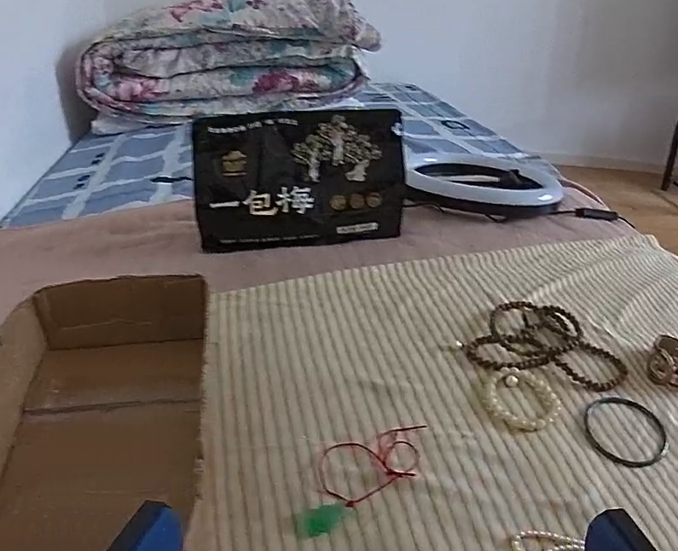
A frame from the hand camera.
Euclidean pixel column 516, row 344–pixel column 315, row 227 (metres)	0.263
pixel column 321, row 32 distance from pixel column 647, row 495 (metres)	1.182
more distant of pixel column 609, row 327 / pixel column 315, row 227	pixel column 315, row 227
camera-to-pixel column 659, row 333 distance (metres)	0.450
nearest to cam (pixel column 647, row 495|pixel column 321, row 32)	pixel column 647, row 495
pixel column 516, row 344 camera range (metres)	0.431
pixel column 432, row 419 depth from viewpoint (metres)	0.355
